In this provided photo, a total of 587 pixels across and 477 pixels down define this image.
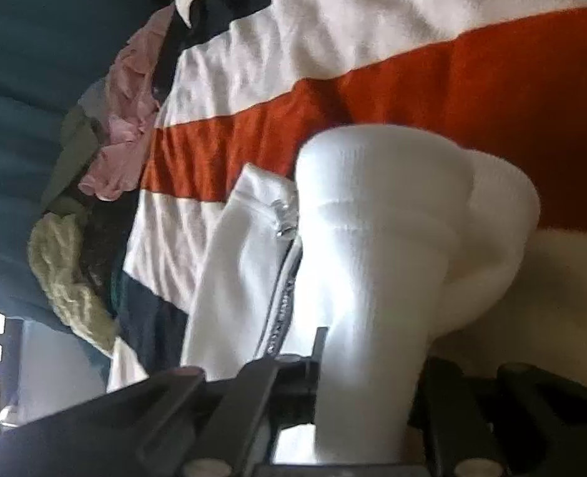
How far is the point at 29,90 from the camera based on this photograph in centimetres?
150.9

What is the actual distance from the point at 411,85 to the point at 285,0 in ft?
0.679

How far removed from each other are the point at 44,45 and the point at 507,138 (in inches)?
73.96

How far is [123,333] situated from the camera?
599mm

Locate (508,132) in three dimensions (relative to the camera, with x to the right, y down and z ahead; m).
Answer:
(0.079, -0.039, 0.156)

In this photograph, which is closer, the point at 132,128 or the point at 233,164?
the point at 233,164

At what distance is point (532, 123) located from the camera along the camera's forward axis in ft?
0.482

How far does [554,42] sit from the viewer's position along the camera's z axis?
0.139 metres

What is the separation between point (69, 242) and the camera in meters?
1.324

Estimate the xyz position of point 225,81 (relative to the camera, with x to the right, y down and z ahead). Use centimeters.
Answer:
(-7.3, -16.1, 45.8)

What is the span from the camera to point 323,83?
281mm

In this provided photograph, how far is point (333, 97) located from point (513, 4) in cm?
12.9

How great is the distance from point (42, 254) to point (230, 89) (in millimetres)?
1241

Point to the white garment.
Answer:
[374, 240]

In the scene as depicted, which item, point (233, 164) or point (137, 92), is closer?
point (233, 164)

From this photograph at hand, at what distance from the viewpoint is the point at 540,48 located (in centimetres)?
14.5

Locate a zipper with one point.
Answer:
[284, 228]

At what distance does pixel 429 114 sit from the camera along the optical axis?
0.642 feet

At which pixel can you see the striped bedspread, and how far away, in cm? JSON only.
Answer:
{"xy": [524, 47], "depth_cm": 15.2}

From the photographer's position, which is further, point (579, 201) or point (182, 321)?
point (182, 321)
